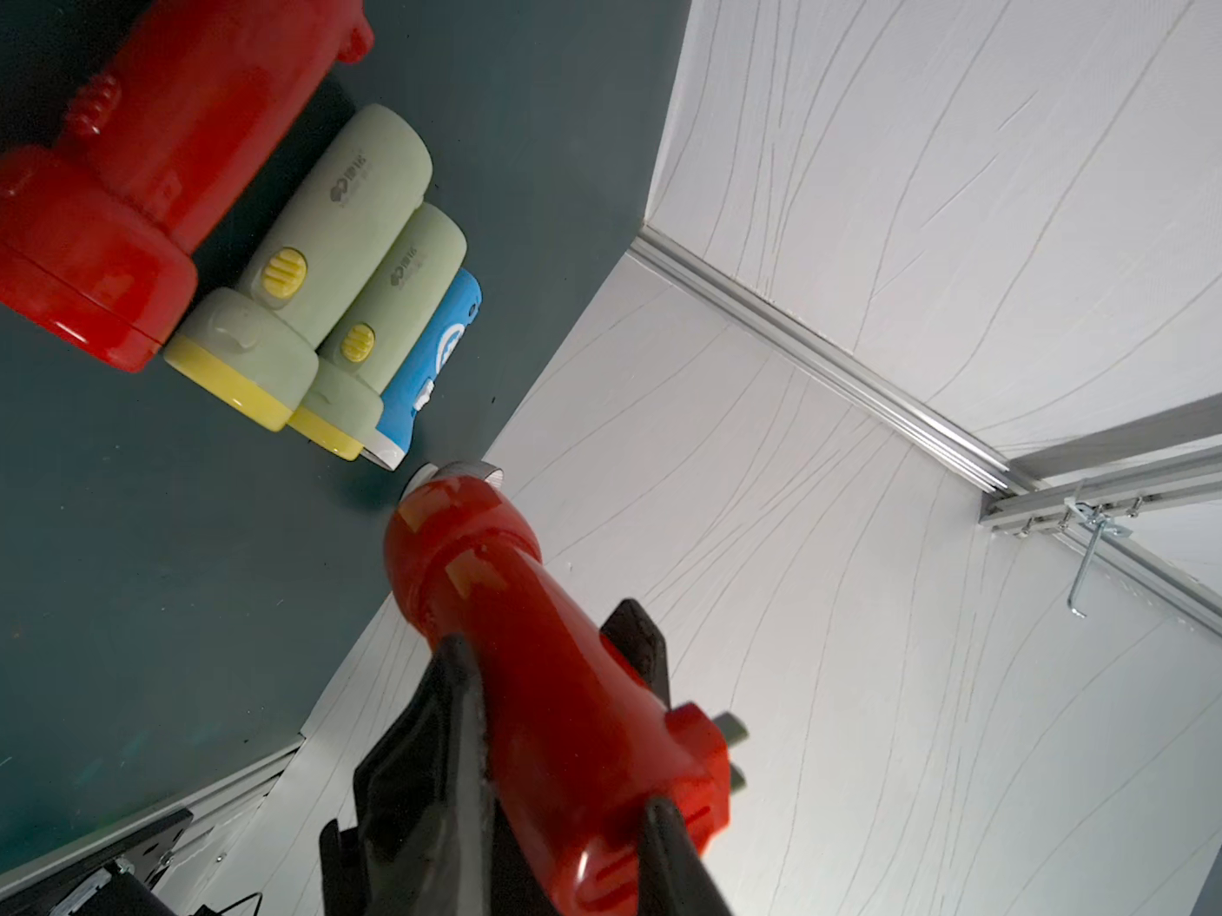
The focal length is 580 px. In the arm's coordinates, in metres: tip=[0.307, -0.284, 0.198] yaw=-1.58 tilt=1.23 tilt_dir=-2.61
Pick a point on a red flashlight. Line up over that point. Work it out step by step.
Red flashlight: at (77, 229)
Going straight down, the gripper lands at: (552, 833)
Offset right in the image ~ 0.032 m (as if seen from straight overhead; perspective puts the point's pixel left of the landing spot)
Offset up in the image ~ -0.019 m (as if seen from straight overhead; perspective puts the point's pixel above the landing spot)
Image right, in the arm's axes = (cos(yaw), sin(yaw)) = (cos(-1.58), sin(-1.58)) = (-0.009, -1.000)
Image up, in the arm's axes = (-sin(yaw), cos(yaw)) = (1.000, -0.009)
Move = offset right * image right + offset up * image up = 0.032 * (-0.009, -1.000) + (-0.019) * (1.000, -0.009) = (-0.019, -0.032) m
Target = tip + move = (0.307, -0.284) + (-0.019, -0.032) = (0.288, -0.316) m
Length of the move = sqrt((-0.019)**2 + (-0.032)**2) = 0.037 m
Lined up to begin with (within 0.02 m)? 0.037 >= 0.02, so no
